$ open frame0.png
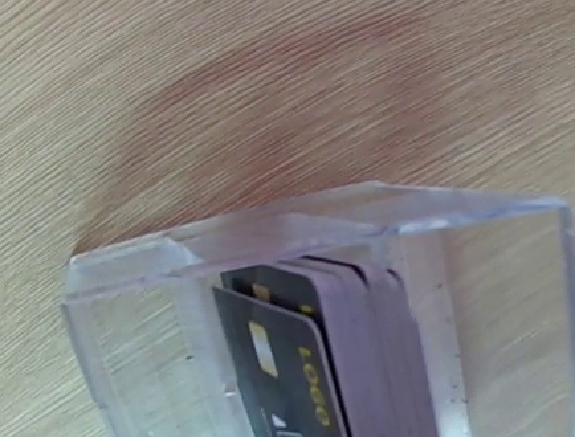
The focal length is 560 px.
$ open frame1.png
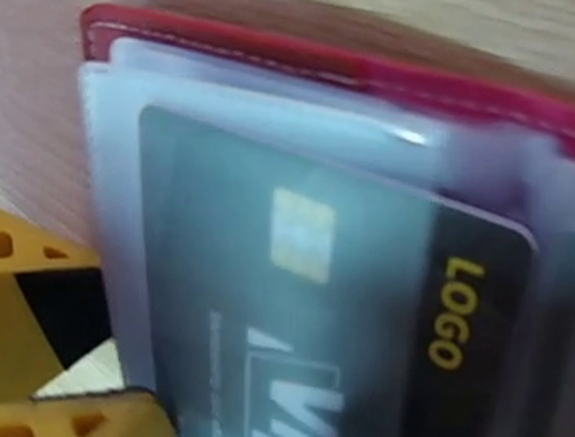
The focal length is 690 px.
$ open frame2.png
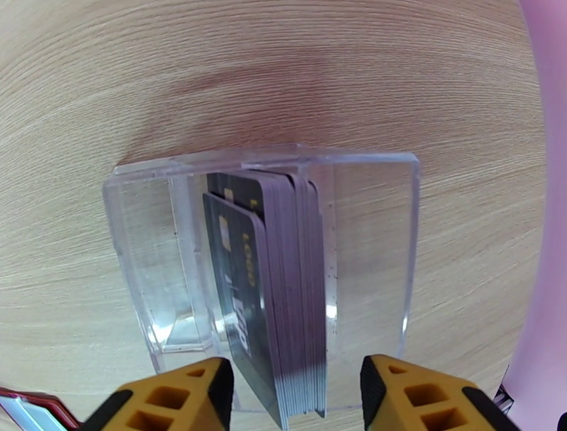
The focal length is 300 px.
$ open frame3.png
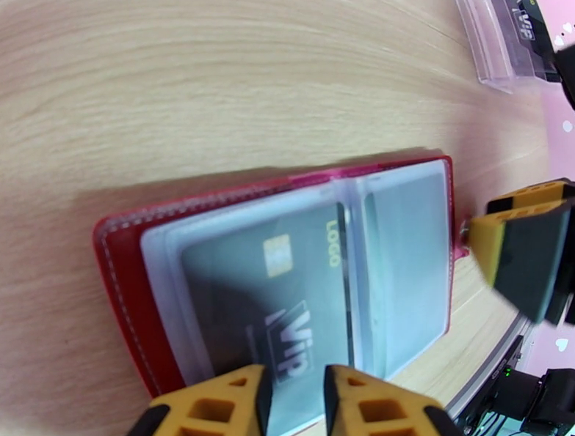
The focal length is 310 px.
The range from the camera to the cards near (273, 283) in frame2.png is 7.9 cm.
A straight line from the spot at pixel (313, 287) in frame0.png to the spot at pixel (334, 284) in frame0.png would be 0.3 cm long.
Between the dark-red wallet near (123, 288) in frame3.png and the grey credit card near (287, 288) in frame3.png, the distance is 4.7 cm.
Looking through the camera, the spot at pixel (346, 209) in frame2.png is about 14.9 cm away.
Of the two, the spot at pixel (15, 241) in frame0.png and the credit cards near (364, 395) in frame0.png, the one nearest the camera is the credit cards near (364, 395) in frame0.png.
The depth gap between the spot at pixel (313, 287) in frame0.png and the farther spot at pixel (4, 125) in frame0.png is 6.2 cm.
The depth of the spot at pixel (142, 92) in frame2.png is 11.6 cm.
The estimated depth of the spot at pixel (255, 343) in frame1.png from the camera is 9.7 cm.
